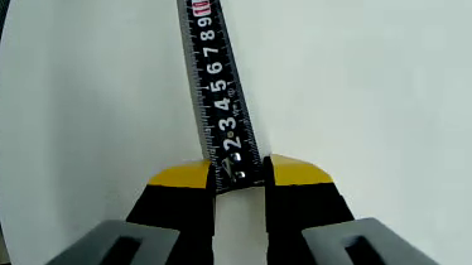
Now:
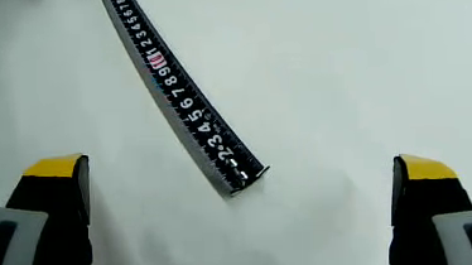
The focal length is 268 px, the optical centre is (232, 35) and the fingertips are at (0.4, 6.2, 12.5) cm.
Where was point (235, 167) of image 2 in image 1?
[235, 164]
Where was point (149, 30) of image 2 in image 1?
out of view
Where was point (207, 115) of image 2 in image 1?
[231, 91]
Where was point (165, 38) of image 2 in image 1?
out of view
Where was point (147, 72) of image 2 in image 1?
[185, 16]
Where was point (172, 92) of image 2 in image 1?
[203, 50]
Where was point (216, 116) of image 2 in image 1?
[240, 97]
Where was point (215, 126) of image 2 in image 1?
[234, 107]
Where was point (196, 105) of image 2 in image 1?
[223, 74]
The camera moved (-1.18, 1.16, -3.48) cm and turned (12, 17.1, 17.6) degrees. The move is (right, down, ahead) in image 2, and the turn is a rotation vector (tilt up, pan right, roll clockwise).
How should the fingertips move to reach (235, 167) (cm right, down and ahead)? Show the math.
Same point in image 1: (235, 164)
Lens distortion: large, but it has little effect on this depth
Without the rotation = (235, 164) rotated by (-12, -17.1, -17.6) degrees = (205, 250)
Shift in y = 250 − 167 = 83 px
Pixels from centre = 250 − 35 = 215 px
Depth = (focal length × move down − pixels from centre × move ahead) ÷ shift = (268 × 1.16 − 215 × (-3.48)) ÷ 83 = (310.88 − (-748.2)) ÷ 83 = 1059.08 ÷ 83 = 12.8 cm
Right of the camera ≈ 0.2 cm
Down from the camera ≈ 6.9 cm
From the fingertips = (right, down, depth) − fingertips = (0.2, 6.9, 12.8) − (0.4, 6.2, 12.5) = (-0.2, 0.7, 0.3) cm
Would the fingertips close on that exact spot? yes
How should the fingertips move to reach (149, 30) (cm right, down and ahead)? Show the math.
Same point in image 1: out of view, so can't triangulate
Estimated depth ≈ 19.9 cm
Right of the camera ≈ -6.4 cm
Down from the camera ≈ -0.3 cm
From the fingertips = (right, down, depth) − fingertips = (-6.4, -0.3, 19.9) − (0.4, 6.2, 12.5) = (-6.8, -6.5, 7.4) cm
Would the fingertips close on that exact spot? no
